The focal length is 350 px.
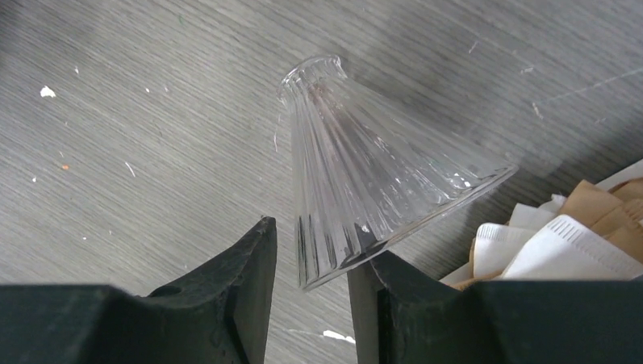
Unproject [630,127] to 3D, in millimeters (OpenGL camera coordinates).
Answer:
(134, 23, -152)

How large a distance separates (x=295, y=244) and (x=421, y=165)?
8.3cm

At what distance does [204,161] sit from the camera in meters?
0.198

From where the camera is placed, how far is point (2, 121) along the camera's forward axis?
21.7cm

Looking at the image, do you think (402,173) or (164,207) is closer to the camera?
(402,173)

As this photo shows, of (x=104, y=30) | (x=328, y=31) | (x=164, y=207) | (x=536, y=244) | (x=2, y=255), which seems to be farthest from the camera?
(x=2, y=255)

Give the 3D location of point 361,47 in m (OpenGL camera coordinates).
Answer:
(0.019, 0.062, -0.163)

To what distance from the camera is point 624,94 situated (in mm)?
149

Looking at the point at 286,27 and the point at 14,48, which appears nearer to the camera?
the point at 286,27

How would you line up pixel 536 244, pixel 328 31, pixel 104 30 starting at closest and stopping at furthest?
pixel 536 244 → pixel 328 31 → pixel 104 30

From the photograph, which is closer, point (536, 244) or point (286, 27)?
point (536, 244)

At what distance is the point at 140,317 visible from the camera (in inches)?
1.64

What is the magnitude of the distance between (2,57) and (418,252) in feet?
0.870

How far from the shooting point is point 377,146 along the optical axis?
0.151 meters

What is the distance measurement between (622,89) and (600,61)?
0.051 feet

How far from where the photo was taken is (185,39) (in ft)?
0.583

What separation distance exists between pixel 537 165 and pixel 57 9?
25.9 cm

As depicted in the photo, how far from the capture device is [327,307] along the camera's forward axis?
0.702 ft

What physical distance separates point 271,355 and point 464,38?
0.222 metres

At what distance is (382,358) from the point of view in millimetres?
70

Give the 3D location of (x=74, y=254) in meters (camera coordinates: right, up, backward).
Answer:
(-0.175, -0.051, -0.242)

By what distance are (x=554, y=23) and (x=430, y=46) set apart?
0.050 metres

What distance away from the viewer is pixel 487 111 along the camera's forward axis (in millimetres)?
161
